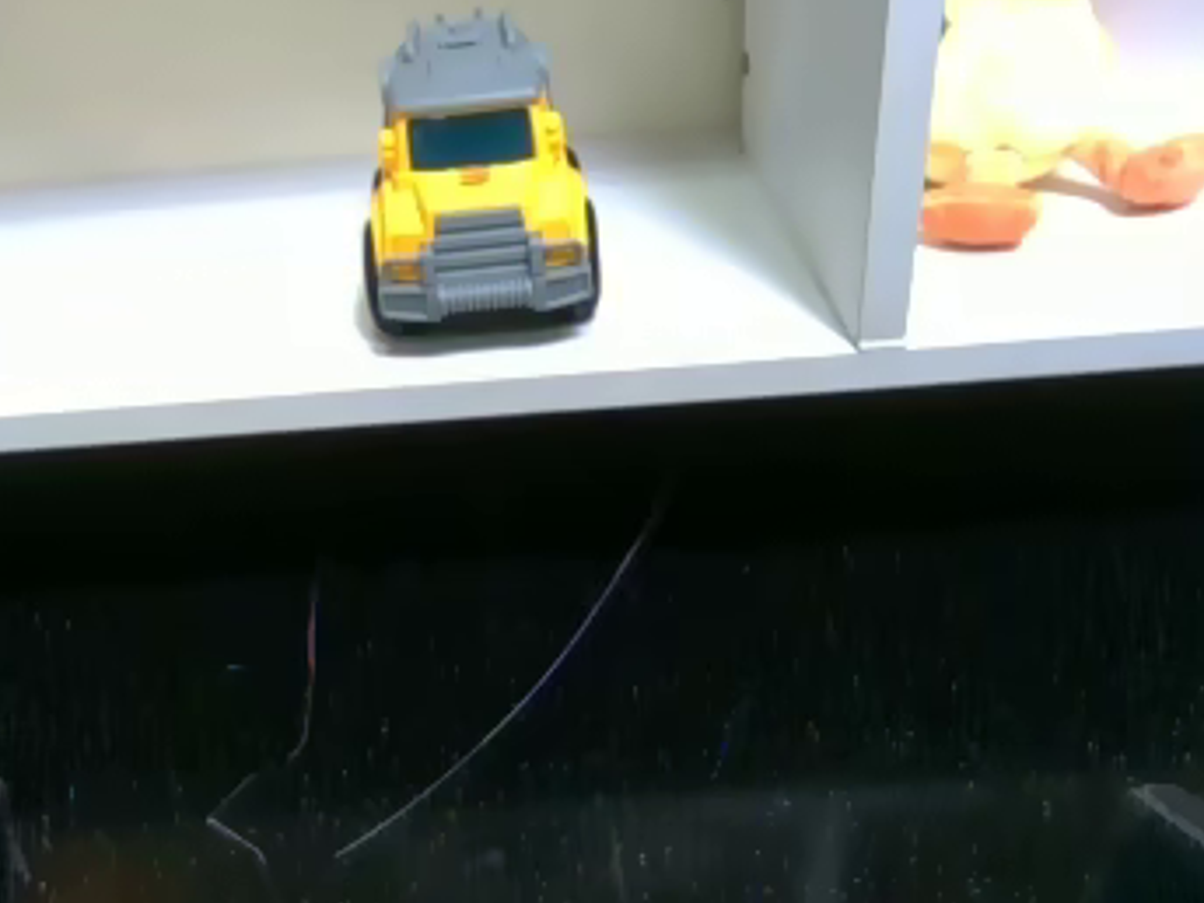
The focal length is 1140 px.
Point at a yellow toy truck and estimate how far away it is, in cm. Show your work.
Location: (484, 218)
Opposite edges: (466, 23), (485, 320)
Size in pixels = √((485 - 466)² + (320 - 23)²) = 298 px
True size ≈ 7.3 cm
Distance from the camera = focal length · true size / size in pixels = 1140 · 7.3 / 298 = 27.9 cm
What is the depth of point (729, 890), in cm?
27.1
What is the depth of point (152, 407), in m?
0.301
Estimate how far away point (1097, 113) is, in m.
0.357
